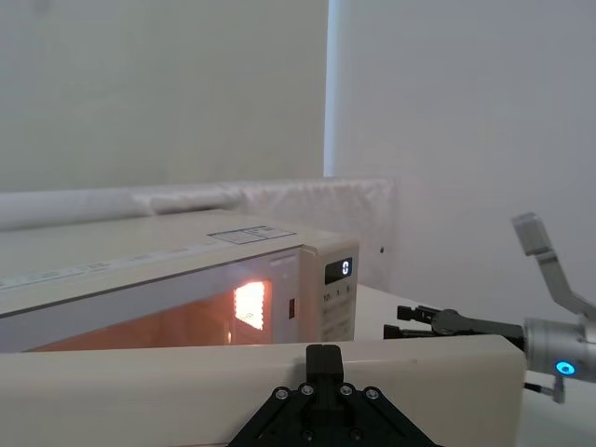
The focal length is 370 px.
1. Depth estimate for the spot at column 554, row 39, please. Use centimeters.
around 80.7 centimeters
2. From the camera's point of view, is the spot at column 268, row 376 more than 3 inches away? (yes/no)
yes
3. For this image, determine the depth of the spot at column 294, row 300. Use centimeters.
around 41.1 centimeters
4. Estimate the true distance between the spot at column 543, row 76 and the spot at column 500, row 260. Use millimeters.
around 442 millimeters
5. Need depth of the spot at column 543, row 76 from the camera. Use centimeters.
around 82.8 centimeters
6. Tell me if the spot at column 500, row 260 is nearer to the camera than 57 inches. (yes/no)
yes
